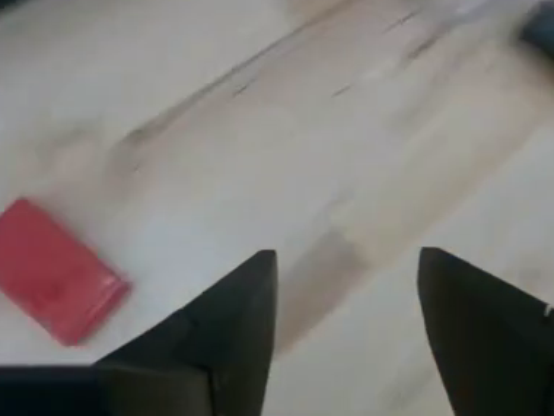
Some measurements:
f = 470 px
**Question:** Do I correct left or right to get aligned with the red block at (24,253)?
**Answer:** left

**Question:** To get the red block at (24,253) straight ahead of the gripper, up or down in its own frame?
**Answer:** down

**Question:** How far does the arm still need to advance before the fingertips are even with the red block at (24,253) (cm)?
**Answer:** 8.7 centimetres

